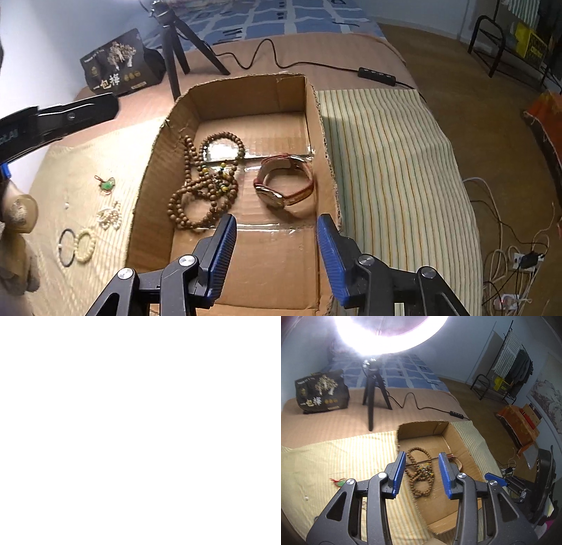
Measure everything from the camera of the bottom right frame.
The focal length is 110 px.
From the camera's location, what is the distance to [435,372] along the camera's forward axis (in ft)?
5.195

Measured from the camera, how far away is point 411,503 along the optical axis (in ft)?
0.647

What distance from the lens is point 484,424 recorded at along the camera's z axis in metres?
1.108

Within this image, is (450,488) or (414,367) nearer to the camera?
(450,488)

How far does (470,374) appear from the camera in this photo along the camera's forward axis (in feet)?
5.666

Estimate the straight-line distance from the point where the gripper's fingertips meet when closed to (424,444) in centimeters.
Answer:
17.8

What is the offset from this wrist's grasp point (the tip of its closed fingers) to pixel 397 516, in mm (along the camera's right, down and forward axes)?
(-52, 156, 39)

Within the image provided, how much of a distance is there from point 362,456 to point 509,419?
5.452ft

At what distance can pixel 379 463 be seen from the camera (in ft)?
0.790

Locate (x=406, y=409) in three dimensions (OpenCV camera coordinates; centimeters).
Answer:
(-5.7, -6.7, 40.3)

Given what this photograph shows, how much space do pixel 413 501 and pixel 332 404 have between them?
1.253 feet

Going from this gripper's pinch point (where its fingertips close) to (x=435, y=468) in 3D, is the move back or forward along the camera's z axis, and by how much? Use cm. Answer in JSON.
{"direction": "forward", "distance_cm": 13.8}

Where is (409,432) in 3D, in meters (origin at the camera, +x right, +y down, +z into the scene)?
(-0.033, 0.013, 0.289)

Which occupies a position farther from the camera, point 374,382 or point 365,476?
point 374,382

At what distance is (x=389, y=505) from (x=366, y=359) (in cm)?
35.2

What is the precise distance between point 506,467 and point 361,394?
4.169 ft

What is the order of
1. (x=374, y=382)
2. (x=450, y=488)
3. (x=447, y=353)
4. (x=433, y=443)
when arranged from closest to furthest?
(x=450, y=488) → (x=374, y=382) → (x=433, y=443) → (x=447, y=353)

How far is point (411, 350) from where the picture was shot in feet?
3.990

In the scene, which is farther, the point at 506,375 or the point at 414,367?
the point at 506,375

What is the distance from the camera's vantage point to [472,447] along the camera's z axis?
1.164 feet

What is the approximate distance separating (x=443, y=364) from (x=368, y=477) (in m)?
1.777

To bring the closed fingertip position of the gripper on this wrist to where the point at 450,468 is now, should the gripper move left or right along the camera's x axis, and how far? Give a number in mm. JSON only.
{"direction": "right", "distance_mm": 25}

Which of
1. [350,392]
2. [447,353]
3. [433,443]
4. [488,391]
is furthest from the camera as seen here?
[488,391]

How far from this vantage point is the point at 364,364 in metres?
0.215

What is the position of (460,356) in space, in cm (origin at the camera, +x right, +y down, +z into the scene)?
(62.9, -115.9, 141.8)

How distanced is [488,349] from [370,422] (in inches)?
88.07

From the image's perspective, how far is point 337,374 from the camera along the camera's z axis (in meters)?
0.230
